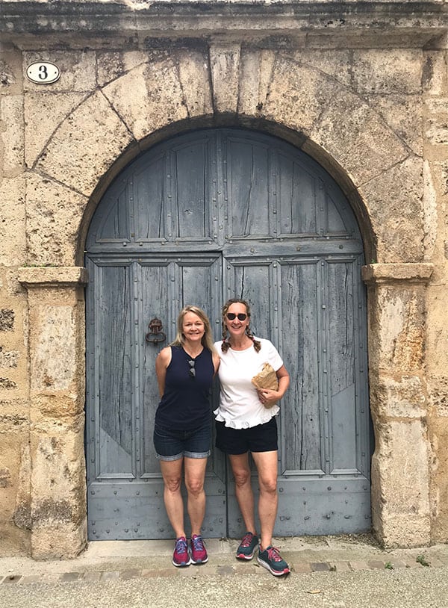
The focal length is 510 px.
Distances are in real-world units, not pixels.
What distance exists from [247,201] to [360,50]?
1171mm

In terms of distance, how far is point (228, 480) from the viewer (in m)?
3.37

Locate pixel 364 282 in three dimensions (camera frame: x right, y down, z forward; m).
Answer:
(0.93, -0.14, 3.33)

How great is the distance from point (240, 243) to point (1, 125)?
1698mm

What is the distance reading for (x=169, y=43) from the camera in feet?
10.4

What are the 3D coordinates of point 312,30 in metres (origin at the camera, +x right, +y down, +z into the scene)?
(0.54, -1.67, 3.10)

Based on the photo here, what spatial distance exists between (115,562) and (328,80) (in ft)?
10.7

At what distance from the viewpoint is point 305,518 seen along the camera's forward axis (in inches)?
132

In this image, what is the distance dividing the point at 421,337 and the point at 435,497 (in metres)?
1.02

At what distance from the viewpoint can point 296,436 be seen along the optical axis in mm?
3385

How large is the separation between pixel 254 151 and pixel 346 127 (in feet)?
2.05

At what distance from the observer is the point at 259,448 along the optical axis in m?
3.06

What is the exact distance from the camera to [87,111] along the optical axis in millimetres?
3158

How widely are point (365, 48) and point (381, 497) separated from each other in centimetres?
283

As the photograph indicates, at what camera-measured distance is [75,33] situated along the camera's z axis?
10.1 ft

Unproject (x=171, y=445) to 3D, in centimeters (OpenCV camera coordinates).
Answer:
(-32, 85, 305)

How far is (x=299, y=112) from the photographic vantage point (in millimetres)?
3182

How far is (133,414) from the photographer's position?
11.0 ft
